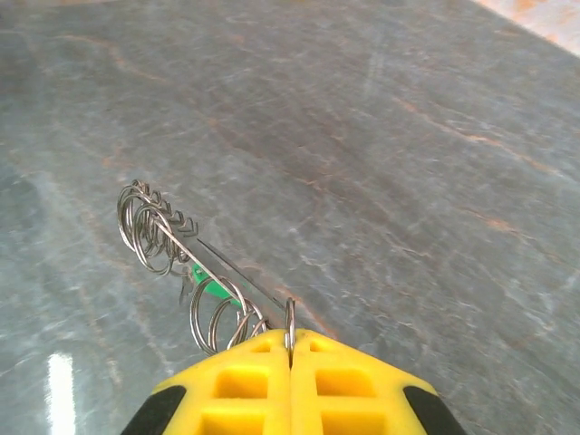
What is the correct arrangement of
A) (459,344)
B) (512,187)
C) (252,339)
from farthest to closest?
(512,187) > (459,344) > (252,339)

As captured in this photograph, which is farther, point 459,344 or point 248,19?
point 248,19

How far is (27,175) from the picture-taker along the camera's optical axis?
28.8cm

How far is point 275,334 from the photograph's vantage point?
0.284 ft

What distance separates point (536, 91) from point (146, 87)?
0.454 meters

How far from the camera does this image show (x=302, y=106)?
373mm

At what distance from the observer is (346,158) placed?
1.067 ft

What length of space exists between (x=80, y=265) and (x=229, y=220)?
10.6 cm

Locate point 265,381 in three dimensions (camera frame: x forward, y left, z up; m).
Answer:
(0.071, 0.006, -0.034)

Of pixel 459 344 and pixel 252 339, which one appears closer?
pixel 252 339

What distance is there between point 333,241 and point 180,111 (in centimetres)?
21.1

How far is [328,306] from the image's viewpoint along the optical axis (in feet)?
0.758

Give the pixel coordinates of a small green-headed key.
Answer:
(213, 287)

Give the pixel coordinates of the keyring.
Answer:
[159, 227]

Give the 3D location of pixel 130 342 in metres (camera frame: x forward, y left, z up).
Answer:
(0.209, 0.097, -0.076)

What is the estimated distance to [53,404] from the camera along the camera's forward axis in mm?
186

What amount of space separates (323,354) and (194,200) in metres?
0.227

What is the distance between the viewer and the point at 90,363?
0.200m

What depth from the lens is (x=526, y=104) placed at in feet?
1.320
